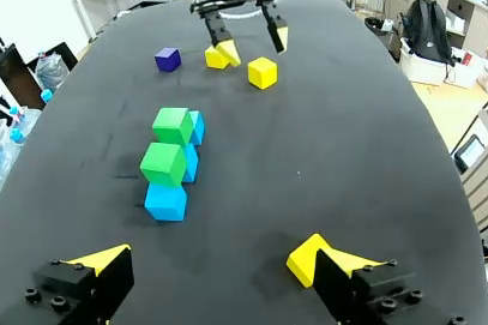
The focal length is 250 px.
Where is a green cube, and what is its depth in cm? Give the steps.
Position in the image: (164, 163)
Endpoints: (140, 164), (185, 164)
Span in pixels = 185 - 140 = 45 px
True span ≈ 4.0 cm
Distance = focal length * true span / span in pixels = 250 * 4.0 / 45 = 22.2 cm
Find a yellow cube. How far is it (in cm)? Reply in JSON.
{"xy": [263, 71], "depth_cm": 32.1}
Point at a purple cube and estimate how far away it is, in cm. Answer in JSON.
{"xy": [167, 59], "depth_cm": 38.5}
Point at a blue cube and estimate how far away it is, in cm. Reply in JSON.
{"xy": [167, 200], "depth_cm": 22.3}
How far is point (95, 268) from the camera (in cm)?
7.6
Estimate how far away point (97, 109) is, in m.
0.38
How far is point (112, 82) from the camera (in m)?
0.42
